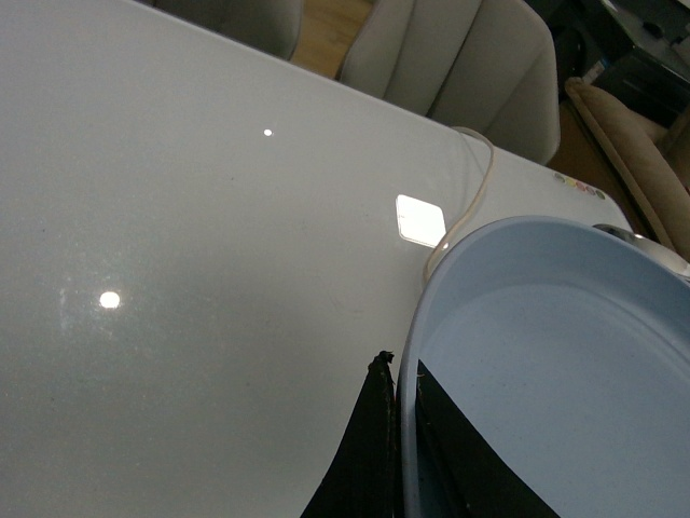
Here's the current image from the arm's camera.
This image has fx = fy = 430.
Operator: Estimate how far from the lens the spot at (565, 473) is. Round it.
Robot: 12 centimetres
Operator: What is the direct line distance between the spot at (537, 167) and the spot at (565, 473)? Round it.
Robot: 78 centimetres
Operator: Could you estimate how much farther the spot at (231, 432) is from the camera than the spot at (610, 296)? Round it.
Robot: 14 centimetres
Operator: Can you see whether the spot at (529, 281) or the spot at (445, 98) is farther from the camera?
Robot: the spot at (445, 98)
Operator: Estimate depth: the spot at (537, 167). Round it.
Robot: 80 centimetres
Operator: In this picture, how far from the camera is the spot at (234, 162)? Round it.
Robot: 47 centimetres
